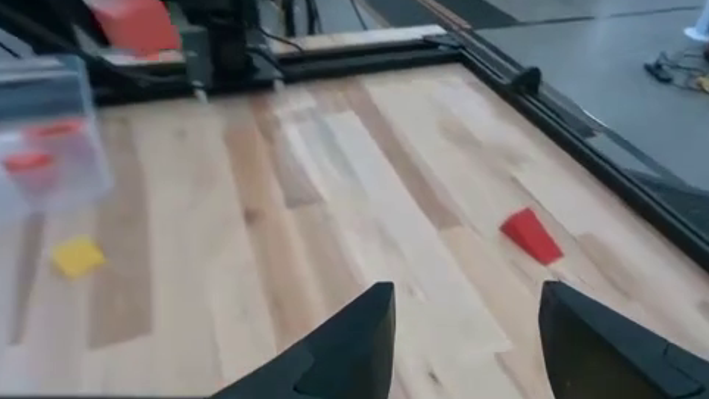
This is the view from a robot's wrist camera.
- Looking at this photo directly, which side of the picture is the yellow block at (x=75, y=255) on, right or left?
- left
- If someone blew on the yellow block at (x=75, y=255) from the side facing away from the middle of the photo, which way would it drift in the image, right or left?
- right
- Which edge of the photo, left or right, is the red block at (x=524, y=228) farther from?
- left
